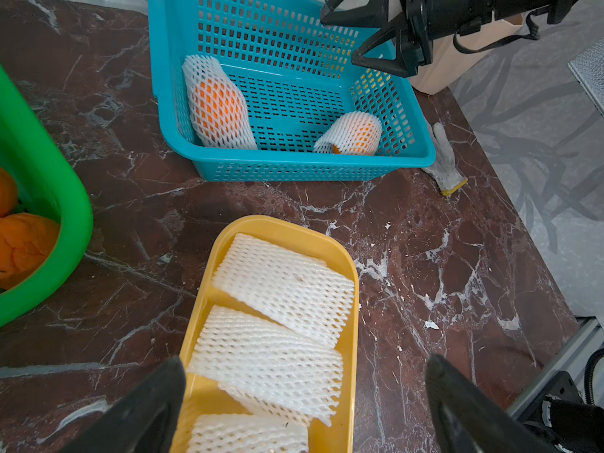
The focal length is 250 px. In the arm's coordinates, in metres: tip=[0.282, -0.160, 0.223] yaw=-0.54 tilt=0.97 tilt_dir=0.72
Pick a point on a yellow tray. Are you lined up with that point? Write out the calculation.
Yellow tray: pixel (205, 400)
Spot straight below the gripper: (235, 359)
Gap right in the picture ≈ -0.014 m
Gap up in the picture ≈ -0.034 m
Picture right, in the arm's axes = (cos(yaw), sin(yaw)) = (cos(-0.54), sin(-0.54)) = (0.858, -0.514)
Picture up, in the arm's axes = (-sin(yaw), cos(yaw)) = (0.514, 0.858)
Move = gap right · picture right + gap up · picture up = -0.014 · (0.858, -0.514) + (-0.034) · (0.514, 0.858) = (-0.029, -0.022) m
Goal = tip + move = (0.282, -0.160) + (-0.029, -0.022) = (0.253, -0.182) m
Length of the move = √((-0.029)² + (-0.022)²) = 0.036 m
Lined up (within 0.02 m)? 0.036 ≥ 0.02, so no
